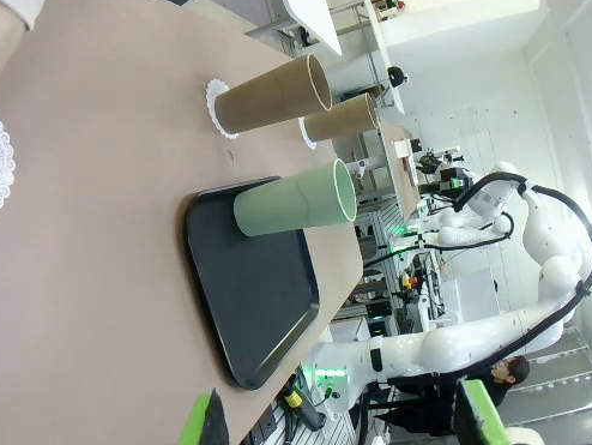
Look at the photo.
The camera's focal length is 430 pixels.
how far away is point (511, 1) from the camera in this shot
[millimeters]
Answer: 3368 mm
how far away is point (300, 130) from the camera in this shot
[millimeters]
Answer: 959 mm
how far away is point (150, 396) from the camera in this shot
[millimeters]
Answer: 385 mm
how far away is point (177, 54) from the camera in this shot
[millimeters]
Answer: 560 mm
how far away is point (217, 427) from the camera in this shot
[millimeters]
Answer: 120 mm
how far away is point (390, 98) from the camera in this shot
[millimeters]
Answer: 3667 mm
